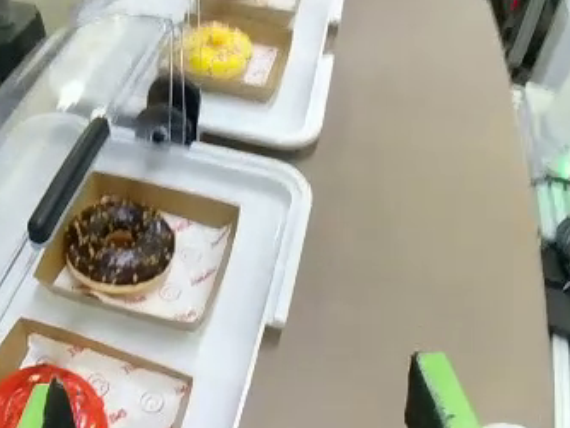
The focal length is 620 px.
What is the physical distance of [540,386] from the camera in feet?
1.676

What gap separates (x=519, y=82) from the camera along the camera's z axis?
2.489m

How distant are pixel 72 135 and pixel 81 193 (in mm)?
171

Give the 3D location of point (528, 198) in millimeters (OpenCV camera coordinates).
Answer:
(278, -16, 672)

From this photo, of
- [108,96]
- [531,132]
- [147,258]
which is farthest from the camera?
[531,132]

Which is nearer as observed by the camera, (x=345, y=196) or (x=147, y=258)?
(x=147, y=258)

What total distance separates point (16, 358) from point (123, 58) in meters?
0.237

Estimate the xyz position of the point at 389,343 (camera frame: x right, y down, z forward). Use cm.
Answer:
(9.1, 11.0, 51.7)

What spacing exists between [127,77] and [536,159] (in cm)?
76.0

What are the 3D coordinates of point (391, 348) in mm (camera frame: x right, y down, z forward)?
(92, 113, 514)

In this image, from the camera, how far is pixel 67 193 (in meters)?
0.310

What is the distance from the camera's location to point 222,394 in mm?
451

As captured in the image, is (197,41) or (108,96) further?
(197,41)

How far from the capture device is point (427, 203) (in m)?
0.638

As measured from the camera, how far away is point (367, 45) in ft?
2.709

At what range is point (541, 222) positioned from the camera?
869 millimetres

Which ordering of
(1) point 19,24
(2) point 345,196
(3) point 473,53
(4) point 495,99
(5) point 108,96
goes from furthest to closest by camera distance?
(1) point 19,24
(3) point 473,53
(4) point 495,99
(2) point 345,196
(5) point 108,96

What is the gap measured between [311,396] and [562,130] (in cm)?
71.0

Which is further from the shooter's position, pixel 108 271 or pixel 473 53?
pixel 473 53

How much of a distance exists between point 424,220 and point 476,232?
59 mm

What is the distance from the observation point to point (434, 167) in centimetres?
67.7

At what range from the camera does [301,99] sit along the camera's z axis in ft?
2.313

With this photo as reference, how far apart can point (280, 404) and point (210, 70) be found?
1.288 feet
